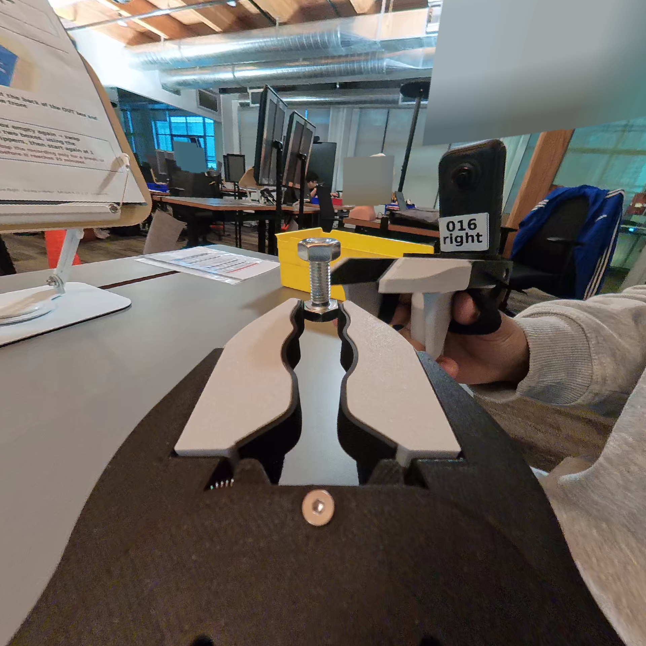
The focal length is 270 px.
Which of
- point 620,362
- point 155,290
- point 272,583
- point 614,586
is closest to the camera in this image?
point 272,583

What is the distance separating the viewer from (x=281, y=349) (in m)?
0.095

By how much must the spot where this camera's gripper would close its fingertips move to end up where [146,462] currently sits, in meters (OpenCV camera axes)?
(-0.038, 0.041, -0.083)

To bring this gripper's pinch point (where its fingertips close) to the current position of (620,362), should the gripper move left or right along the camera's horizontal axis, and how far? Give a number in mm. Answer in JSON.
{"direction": "right", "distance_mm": 268}

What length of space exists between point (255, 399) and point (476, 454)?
57 mm

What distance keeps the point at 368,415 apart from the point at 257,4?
610.4cm

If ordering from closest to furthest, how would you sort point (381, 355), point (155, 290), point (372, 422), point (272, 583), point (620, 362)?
point (272, 583) → point (372, 422) → point (381, 355) → point (620, 362) → point (155, 290)

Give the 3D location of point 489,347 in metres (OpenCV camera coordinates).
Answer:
(0.139, 0.020, 0.227)

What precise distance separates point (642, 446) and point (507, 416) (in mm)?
1467

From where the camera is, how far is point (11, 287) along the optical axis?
43.3 cm

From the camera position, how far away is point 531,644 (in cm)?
3.6

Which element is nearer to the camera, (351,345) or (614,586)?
(351,345)

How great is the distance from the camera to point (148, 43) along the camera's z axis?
492.8cm

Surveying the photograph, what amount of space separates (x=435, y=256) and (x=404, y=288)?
0.307 feet

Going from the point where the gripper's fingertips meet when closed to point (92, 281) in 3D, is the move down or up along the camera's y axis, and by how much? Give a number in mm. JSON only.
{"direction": "up", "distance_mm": 66}

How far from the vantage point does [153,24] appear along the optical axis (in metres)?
4.595

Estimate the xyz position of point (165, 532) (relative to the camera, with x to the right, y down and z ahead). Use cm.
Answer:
(-2.7, 3.6, 4.7)

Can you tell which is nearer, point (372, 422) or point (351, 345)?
point (372, 422)

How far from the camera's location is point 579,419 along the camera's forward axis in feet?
4.629

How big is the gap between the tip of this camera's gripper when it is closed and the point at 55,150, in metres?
0.392

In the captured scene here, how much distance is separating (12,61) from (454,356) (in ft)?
1.794

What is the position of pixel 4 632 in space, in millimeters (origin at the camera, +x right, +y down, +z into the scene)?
(-139, 135, 118)

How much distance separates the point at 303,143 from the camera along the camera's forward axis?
1.398m

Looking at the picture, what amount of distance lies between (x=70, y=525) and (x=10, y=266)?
2.075 meters

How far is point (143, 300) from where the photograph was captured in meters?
0.440

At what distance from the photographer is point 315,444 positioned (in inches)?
8.77

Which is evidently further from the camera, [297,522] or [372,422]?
[372,422]
